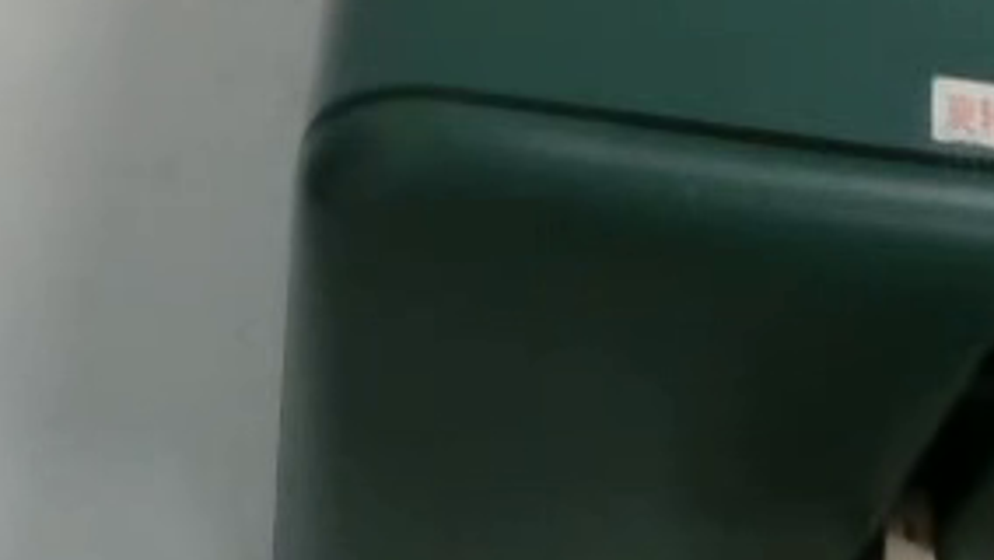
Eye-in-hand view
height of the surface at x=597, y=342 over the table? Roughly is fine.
It's 13 cm up.
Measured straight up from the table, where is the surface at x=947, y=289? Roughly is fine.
Its height is 15 cm.
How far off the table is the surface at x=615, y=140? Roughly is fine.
It's 15 cm up.
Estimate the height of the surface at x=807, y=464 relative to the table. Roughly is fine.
Its height is 12 cm.
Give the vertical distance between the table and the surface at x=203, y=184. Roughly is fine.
Its height is 0 cm.
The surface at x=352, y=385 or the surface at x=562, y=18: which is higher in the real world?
It's the surface at x=562, y=18.
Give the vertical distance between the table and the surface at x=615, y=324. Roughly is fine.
Its height is 14 cm.
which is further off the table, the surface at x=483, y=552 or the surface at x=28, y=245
The surface at x=483, y=552 is higher.
